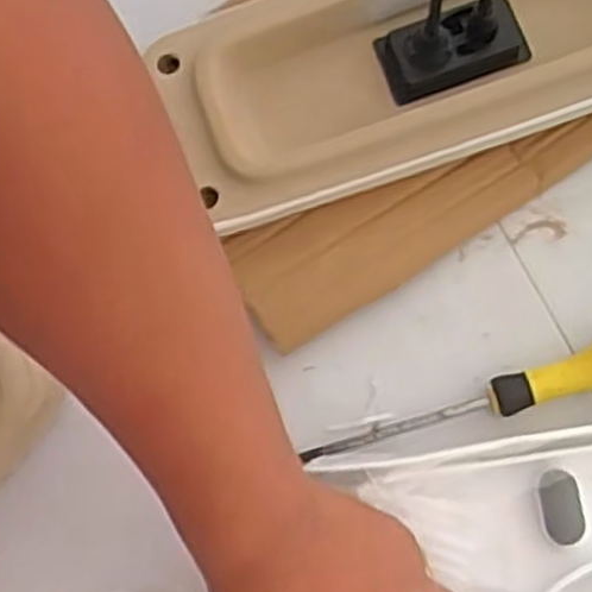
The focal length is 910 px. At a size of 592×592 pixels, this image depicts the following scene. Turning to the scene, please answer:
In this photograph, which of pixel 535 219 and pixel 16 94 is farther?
pixel 535 219

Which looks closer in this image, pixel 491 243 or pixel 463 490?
pixel 463 490

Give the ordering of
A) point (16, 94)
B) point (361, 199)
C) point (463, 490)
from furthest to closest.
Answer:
point (361, 199)
point (463, 490)
point (16, 94)

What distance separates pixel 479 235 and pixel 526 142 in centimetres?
5.7

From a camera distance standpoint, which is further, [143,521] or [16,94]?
[143,521]

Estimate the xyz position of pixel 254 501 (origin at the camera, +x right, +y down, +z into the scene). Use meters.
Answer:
(-0.015, 0.075, 0.337)

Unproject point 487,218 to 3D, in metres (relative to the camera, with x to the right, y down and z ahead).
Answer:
(0.105, -0.043, 0.496)

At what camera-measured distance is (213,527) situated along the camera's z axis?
13.64 inches

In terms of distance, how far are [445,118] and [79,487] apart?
0.926 feet

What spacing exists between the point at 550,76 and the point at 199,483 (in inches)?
10.82

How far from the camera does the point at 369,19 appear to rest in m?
0.491

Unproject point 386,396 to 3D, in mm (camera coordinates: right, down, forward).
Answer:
(50, 55, 501)

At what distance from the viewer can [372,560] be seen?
389mm

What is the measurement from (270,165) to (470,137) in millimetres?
104

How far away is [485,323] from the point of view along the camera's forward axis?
19.73 inches

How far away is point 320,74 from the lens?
19.69 inches

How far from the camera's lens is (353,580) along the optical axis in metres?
0.378

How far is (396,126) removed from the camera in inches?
18.21

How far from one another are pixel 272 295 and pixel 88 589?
0.607 feet

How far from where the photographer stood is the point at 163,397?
0.964 ft

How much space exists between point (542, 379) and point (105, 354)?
275mm

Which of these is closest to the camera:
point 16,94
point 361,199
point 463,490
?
point 16,94

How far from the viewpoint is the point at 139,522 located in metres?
0.505
